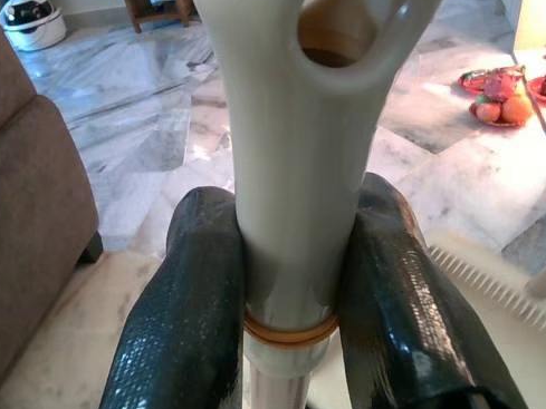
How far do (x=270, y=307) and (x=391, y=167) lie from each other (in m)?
1.208

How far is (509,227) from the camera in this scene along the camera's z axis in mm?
1030

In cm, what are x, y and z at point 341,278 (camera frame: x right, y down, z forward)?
(1.2, 1.3, 8.5)

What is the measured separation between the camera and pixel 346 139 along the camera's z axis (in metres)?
0.066

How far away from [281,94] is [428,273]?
1.34 inches

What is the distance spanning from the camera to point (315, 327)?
0.094m

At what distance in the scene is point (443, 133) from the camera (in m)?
1.327

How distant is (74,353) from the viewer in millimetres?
964

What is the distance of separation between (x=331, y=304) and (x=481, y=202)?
44.17 inches

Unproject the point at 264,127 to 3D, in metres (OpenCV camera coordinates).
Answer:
(-0.001, -0.011, 0.064)

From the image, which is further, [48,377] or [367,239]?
[48,377]

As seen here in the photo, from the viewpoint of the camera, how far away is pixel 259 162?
0.069m

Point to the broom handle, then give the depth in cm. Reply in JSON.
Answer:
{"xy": [300, 139], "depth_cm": 6.3}

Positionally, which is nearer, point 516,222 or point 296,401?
point 296,401

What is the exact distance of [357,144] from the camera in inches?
2.74

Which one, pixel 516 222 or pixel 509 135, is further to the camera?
pixel 509 135

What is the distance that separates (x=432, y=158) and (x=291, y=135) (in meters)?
1.266

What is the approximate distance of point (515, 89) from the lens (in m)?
1.266
